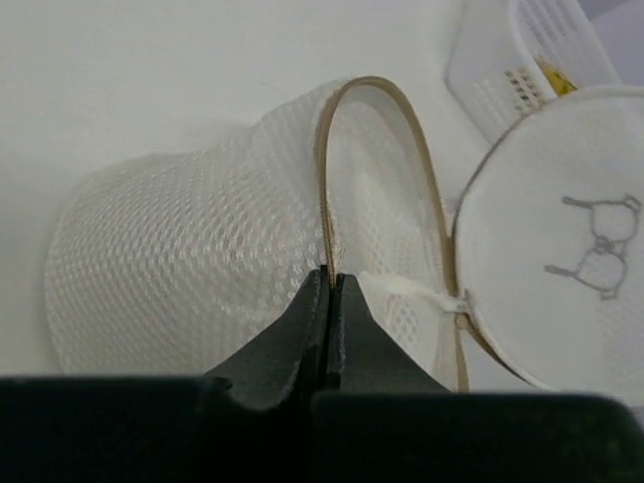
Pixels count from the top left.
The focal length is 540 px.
Distance of the spot at (217, 48) from the lens?
Options: 36 cm | 60 cm
36 cm
Depth of the spot at (593, 220) from the viewer?
Options: 64 cm | 18 cm | 28 cm | 42 cm
28 cm
What's the range from the camera to the spot at (523, 181)?
Options: 46 cm | 28 cm
28 cm
At what distance from the camera does the spot at (538, 100) appear?
Options: 26 cm | 6 cm | 52 cm | 13 cm
52 cm
depth check: the spot at (310, 64) vs the spot at (470, 72), which is farther
Options: the spot at (310, 64) | the spot at (470, 72)
the spot at (470, 72)
